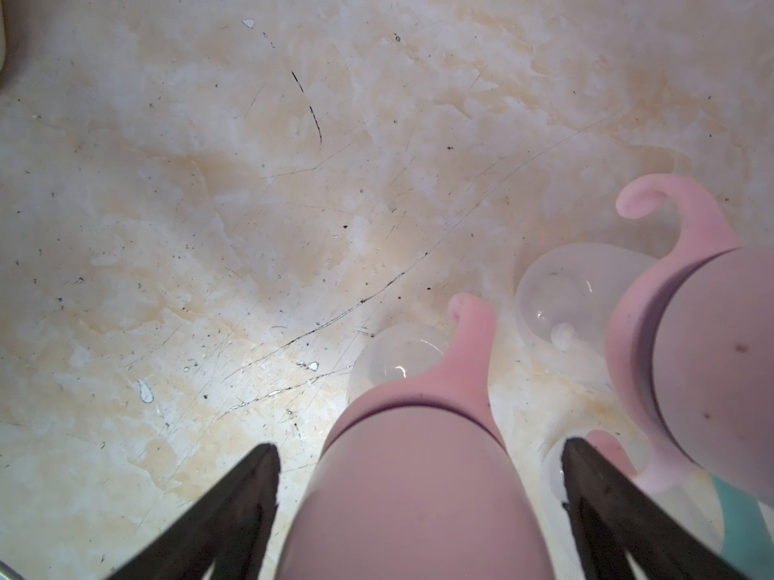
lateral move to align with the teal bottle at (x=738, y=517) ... Right: 12.9 cm.
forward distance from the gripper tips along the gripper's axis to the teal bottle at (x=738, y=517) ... 1.7 cm.
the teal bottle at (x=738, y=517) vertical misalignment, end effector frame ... Down: 4.9 cm.
